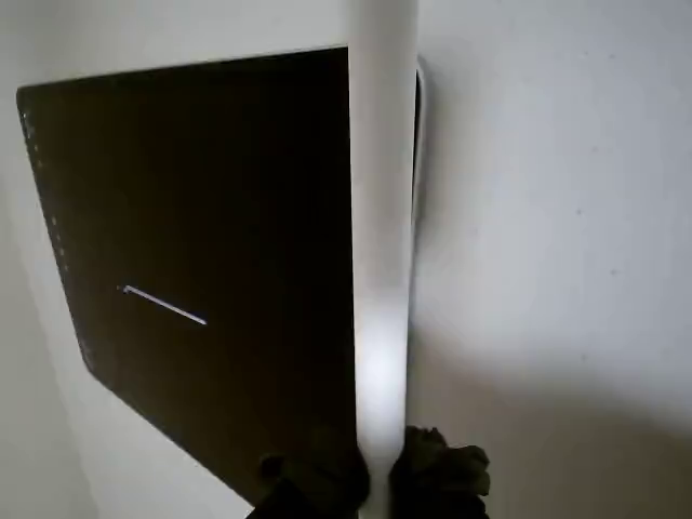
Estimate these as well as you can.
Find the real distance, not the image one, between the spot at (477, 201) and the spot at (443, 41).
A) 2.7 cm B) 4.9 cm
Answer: B)
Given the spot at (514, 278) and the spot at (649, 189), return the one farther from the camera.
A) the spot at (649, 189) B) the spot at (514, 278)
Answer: B)
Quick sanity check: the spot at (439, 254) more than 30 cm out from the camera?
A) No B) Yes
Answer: A)
